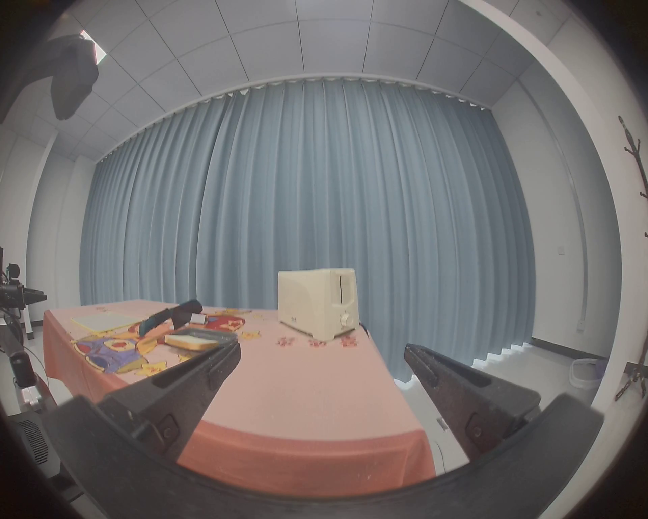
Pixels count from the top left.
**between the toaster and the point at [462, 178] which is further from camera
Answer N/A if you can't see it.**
the point at [462, 178]

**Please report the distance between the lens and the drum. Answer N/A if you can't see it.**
N/A

